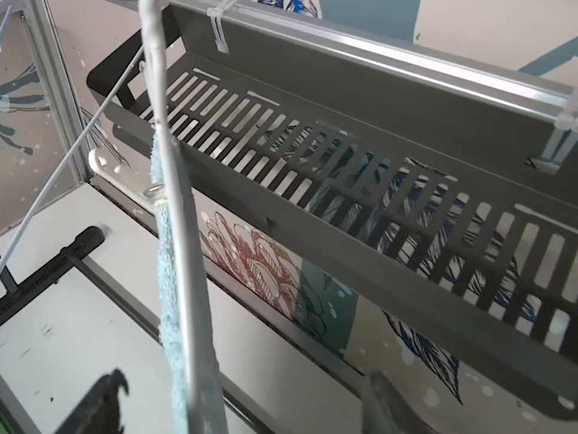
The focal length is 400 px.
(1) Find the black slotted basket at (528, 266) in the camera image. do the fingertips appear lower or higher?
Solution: Lower.
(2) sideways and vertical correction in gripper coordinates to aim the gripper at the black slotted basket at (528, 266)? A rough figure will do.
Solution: 0.17 m right; 0.07 m down.
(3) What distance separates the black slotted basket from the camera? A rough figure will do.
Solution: 0.24 m.
